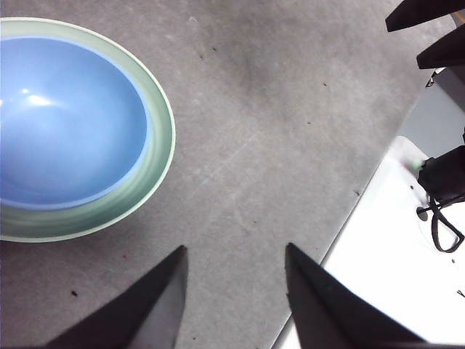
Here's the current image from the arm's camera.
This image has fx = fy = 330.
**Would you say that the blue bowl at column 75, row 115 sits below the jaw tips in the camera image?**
no

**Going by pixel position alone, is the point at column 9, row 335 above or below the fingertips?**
below

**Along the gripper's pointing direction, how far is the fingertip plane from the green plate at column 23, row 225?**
0.085 meters

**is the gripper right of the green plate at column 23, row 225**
yes

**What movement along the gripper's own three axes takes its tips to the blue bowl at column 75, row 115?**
left by 0.141 meters, up by 0.018 meters, forward by 0.181 meters

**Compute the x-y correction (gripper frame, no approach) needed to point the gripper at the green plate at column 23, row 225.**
left by 0.140 meters, down by 0.036 meters

